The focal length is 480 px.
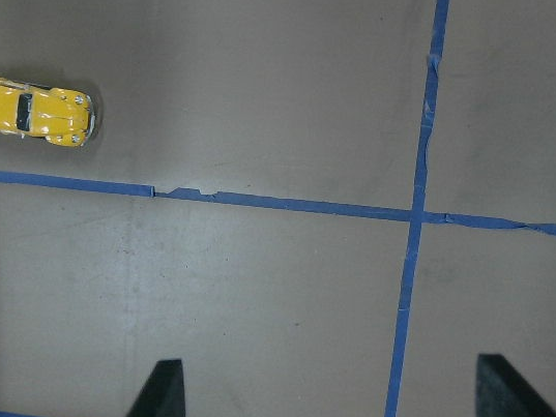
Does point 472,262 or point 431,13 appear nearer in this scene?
point 431,13

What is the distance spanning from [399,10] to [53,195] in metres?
0.34

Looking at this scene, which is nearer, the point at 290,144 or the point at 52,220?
the point at 290,144

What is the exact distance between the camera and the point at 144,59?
0.41 metres

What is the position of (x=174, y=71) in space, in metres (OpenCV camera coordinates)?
(-0.089, -0.118, 0.413)

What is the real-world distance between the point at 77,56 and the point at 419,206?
32.6 cm

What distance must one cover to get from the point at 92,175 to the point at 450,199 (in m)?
0.32

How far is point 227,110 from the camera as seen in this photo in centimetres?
41.3

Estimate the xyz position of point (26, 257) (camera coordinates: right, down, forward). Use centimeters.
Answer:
(-23.5, 4.5, 45.7)

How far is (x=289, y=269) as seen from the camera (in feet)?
1.42

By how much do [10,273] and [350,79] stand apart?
0.36 m

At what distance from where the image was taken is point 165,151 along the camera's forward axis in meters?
0.43

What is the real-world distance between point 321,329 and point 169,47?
28.4cm

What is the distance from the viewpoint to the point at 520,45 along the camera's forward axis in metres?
0.38

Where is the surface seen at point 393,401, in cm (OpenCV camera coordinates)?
(10.7, 17.8, 44.4)

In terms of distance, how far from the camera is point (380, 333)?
433 mm

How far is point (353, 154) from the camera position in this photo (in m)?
0.41

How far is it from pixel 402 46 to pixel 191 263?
0.867 ft

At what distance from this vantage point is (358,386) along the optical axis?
1.458ft

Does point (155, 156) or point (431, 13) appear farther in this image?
point (155, 156)

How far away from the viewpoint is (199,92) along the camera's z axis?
0.41 metres
